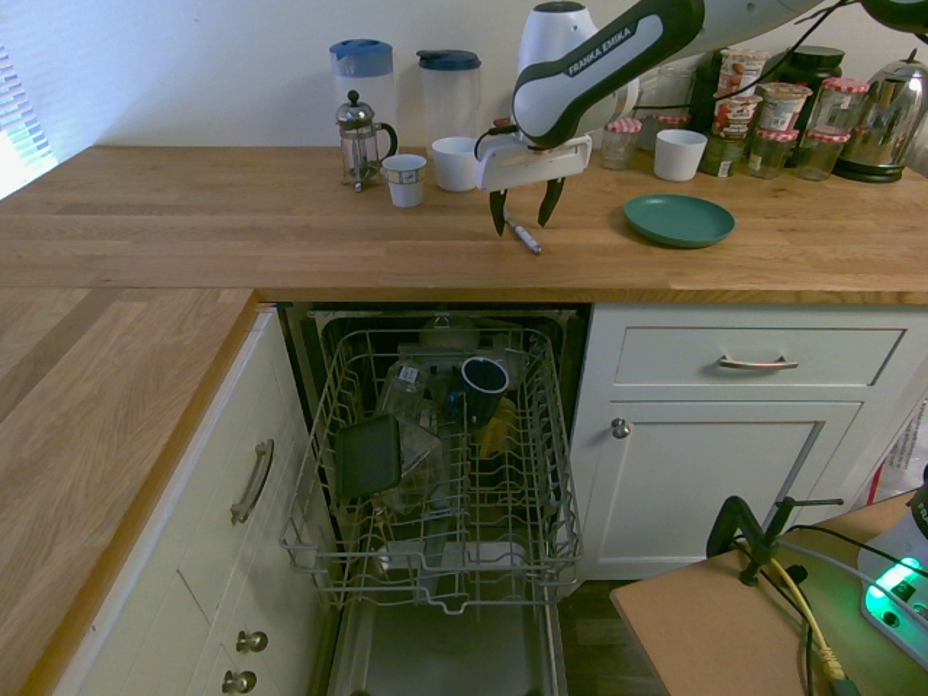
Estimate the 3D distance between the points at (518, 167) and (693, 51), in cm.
33.5
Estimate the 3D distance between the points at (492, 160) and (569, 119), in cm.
19.3
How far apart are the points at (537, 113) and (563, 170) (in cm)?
24.6
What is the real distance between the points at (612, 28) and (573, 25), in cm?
15.1
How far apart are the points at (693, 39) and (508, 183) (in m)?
0.368
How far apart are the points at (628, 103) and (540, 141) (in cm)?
13.4
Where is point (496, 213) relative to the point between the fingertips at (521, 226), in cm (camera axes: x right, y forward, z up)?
-4.6, -4.9, 1.1
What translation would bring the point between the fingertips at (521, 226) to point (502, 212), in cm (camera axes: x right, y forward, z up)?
-3.7, -5.8, 1.1
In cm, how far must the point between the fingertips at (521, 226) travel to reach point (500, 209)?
7.6
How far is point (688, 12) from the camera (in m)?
0.545
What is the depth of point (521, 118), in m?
0.708
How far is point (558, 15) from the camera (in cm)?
72.2
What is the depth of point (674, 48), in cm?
57.1
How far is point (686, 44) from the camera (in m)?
0.568
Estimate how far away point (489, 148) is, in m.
0.839
